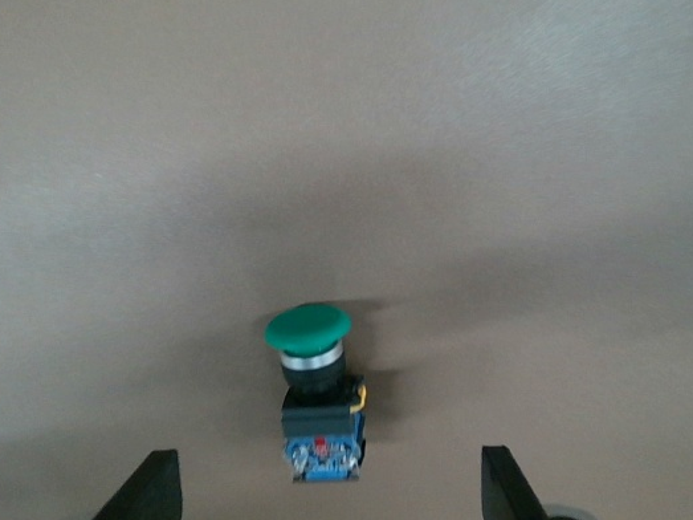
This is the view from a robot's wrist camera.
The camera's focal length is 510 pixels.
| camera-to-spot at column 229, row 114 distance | 0.230 m |
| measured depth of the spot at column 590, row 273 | 0.229 m |
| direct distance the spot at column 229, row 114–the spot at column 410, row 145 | 0.081 m |
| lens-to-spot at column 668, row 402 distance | 0.240 m |
